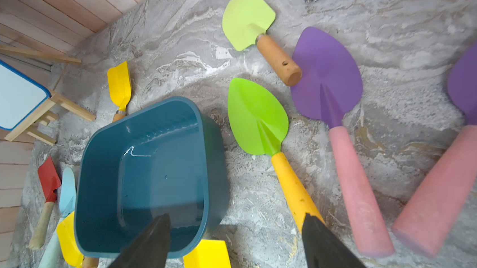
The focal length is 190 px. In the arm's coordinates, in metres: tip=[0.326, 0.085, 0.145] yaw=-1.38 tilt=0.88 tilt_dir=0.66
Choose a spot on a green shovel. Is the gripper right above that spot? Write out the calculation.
Green shovel: at (256, 113)
Where the gripper would land: (290, 204)
Offset right in the picture ≈ -0.041 m
Offset up in the picture ≈ 0.100 m
Picture right, in the arm's axes = (cos(yaw), sin(yaw)) = (cos(-1.38), sin(-1.38)) = (0.190, -0.982)
Picture up, in the arm's axes = (-sin(yaw), cos(yaw)) = (0.982, 0.190)
Move = offset right × picture right + offset up × picture up = -0.041 × (0.190, -0.982) + 0.100 × (0.982, 0.190) = (0.090, 0.059) m
Goal = tip + move = (0.326, 0.085) + (0.090, 0.059) = (0.416, 0.144) m
Distance to move = √(0.090² + 0.059²) = 0.108 m
Lined up (within 0.02 m)? 0.108 ≥ 0.02, so no
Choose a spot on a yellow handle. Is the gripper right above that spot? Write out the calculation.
Yellow handle: at (301, 205)
Where the gripper would land: (290, 204)
Offset right in the picture ≈ 0.011 m
Offset up in the picture ≈ 0.000 m
Picture right, in the arm's axes = (cos(yaw), sin(yaw)) = (cos(-1.38), sin(-1.38)) = (0.190, -0.982)
Picture up, in the arm's axes = (-sin(yaw), cos(yaw)) = (0.982, 0.190)
Move = offset right × picture right + offset up × picture up = 0.011 × (0.190, -0.982) + 0.000 × (0.982, 0.190) = (0.002, -0.011) m
Goal = tip + move = (0.326, 0.085) + (0.002, -0.011) = (0.328, 0.074) m
Distance to move = √(0.002² + (-0.011)²) = 0.011 m
Lined up (within 0.02 m)? 0.011 < 0.02, so yes
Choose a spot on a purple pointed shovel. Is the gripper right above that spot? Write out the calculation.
Purple pointed shovel: at (327, 92)
Where the gripper would land: (290, 204)
Offset right in the picture ≈ 0.046 m
Offset up in the picture ≈ 0.110 m
Picture right, in the arm's axes = (cos(yaw), sin(yaw)) = (cos(-1.38), sin(-1.38)) = (0.190, -0.982)
Picture up, in the arm's axes = (-sin(yaw), cos(yaw)) = (0.982, 0.190)
Move = offset right × picture right + offset up × picture up = 0.046 × (0.190, -0.982) + 0.110 × (0.982, 0.190) = (0.117, -0.024) m
Goal = tip + move = (0.326, 0.085) + (0.117, -0.024) = (0.443, 0.061) m
Distance to move = √(0.117² + (-0.024)²) = 0.119 m
Lined up (within 0.02 m)? 0.119 ≥ 0.02, so no
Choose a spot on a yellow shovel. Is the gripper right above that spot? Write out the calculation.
Yellow shovel: at (118, 73)
Where the gripper would land: (290, 204)
Offset right in the picture ≈ -0.351 m
Offset up in the picture ≈ 0.224 m
Picture right, in the arm's axes = (cos(yaw), sin(yaw)) = (cos(-1.38), sin(-1.38)) = (0.190, -0.982)
Picture up, in the arm's axes = (-sin(yaw), cos(yaw)) = (0.982, 0.190)
Move = offset right × picture right + offset up × picture up = -0.351 × (0.190, -0.982) + 0.224 × (0.982, 0.190) = (0.153, 0.387) m
Goal = tip + move = (0.326, 0.085) + (0.153, 0.387) = (0.479, 0.472) m
Distance to move = √(0.153² + 0.387²) = 0.416 m
Lined up (within 0.02 m)? 0.416 ≥ 0.02, so no
